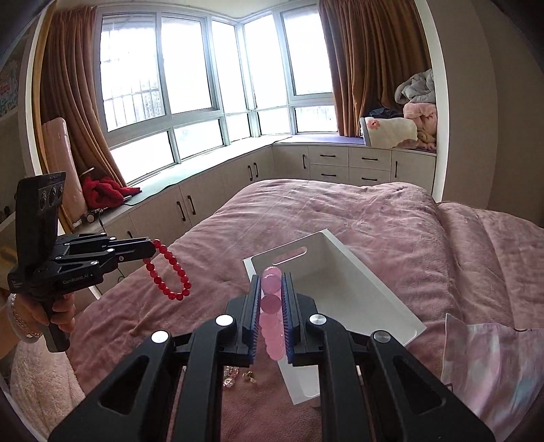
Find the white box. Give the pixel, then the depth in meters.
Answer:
[357, 289], 0.332 meters

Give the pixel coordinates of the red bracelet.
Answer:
(170, 272)

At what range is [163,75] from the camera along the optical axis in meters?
1.310

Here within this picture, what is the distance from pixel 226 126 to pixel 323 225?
196.3 centimetres

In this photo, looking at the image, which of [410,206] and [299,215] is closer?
[410,206]

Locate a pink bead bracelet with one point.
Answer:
(272, 316)

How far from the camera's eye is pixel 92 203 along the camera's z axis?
80.2cm

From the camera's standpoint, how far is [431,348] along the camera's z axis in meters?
0.206

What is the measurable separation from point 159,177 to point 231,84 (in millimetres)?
1554

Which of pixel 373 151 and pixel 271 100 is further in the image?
pixel 271 100

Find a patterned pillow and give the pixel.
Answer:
[493,357]

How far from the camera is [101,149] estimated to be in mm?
949

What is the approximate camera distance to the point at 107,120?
106.8 cm

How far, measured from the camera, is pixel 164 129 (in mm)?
1493

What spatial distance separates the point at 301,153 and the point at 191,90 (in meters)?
1.282

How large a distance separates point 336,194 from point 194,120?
1.669 metres

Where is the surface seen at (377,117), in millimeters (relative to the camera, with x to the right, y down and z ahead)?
(827, -845, 1315)

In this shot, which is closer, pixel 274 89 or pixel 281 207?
pixel 281 207

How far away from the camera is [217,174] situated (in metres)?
1.358

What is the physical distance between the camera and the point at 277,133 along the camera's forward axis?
2.445 meters

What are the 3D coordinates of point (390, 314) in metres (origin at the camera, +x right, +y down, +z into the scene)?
(0.170, 0.126, 0.243)
